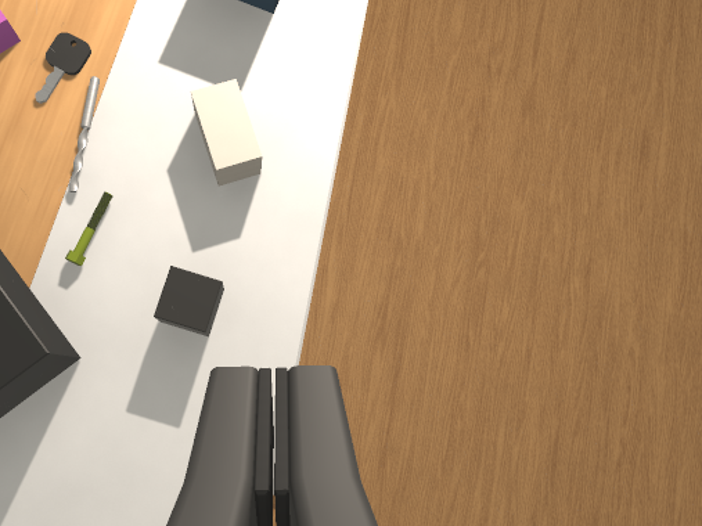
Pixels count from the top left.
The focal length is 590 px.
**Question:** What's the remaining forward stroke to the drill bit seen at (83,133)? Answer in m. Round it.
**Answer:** 0.26 metres

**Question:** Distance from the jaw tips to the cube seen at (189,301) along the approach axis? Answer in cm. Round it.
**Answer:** 17 centimetres

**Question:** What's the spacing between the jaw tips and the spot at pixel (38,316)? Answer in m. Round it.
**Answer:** 0.24 metres

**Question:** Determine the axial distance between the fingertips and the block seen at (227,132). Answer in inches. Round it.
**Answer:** 10 inches

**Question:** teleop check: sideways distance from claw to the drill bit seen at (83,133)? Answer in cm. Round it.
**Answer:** left by 12 centimetres

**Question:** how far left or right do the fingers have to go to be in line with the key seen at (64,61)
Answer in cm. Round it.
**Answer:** left by 13 centimetres

